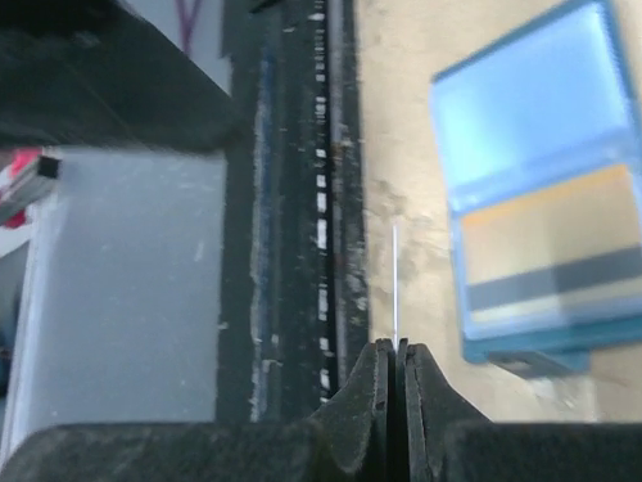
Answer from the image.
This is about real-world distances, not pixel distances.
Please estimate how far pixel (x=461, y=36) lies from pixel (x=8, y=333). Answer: 977 mm
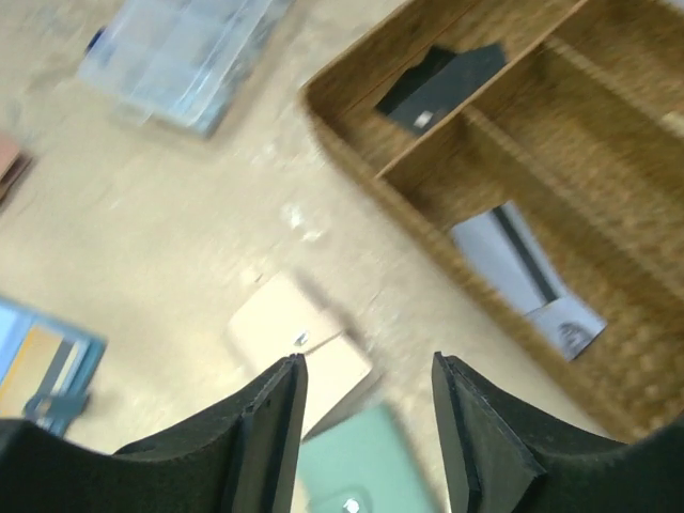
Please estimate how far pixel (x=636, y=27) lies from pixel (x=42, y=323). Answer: 561 mm
